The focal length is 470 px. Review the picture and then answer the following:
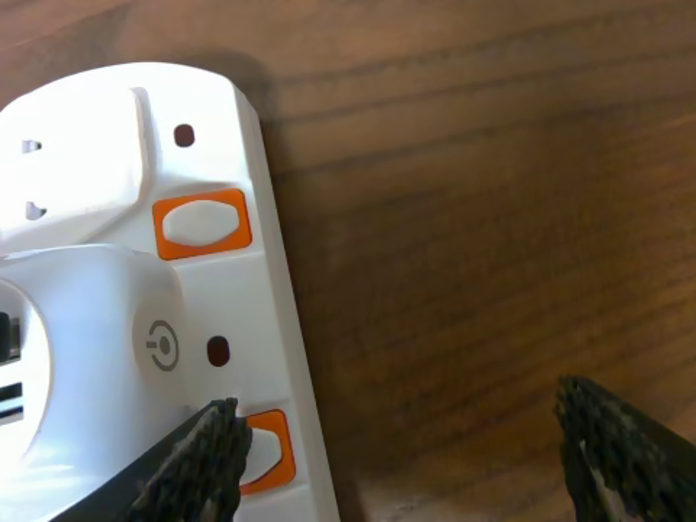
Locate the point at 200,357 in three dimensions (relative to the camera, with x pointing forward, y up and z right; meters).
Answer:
(0.106, -0.021, -0.032)

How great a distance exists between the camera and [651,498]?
5.8 centimetres

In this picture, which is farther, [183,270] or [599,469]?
[183,270]

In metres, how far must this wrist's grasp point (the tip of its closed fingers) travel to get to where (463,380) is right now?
0.03

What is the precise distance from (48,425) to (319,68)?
0.11 metres

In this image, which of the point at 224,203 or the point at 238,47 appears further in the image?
the point at 238,47

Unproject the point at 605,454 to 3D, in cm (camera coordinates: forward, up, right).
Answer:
(6.9, -3.0, 4.0)

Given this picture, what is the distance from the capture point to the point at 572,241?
0.12m

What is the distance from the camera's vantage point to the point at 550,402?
0.368 ft

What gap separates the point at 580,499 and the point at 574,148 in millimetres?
89

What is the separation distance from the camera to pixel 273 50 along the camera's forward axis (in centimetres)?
14.6

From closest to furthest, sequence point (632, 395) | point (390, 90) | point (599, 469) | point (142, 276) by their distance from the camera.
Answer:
point (599, 469) → point (142, 276) → point (632, 395) → point (390, 90)

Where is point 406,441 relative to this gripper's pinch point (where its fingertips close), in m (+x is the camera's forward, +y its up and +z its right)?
(0.022, -0.011, 0.008)

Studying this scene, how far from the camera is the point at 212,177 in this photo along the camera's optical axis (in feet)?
0.39

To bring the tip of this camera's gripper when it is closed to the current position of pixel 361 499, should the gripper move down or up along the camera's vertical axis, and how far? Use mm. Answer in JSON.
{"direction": "down", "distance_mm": 25}

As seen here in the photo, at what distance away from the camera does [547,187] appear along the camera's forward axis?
122 mm

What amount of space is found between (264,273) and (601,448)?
0.256ft

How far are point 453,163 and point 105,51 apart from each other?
0.12 meters

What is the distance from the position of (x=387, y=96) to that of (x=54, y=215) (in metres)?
0.09

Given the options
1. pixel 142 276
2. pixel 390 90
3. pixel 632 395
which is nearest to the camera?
pixel 142 276

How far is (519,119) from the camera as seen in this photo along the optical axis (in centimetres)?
12.7

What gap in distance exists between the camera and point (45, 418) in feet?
0.25

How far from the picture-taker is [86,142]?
4.64 inches

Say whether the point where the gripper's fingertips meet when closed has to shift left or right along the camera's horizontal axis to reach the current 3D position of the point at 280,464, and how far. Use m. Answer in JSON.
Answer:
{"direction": "left", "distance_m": 0.022}

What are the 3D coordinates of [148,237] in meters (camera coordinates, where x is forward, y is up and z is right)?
(0.113, 0.006, -0.046)

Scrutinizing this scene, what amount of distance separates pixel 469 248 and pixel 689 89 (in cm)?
7.5
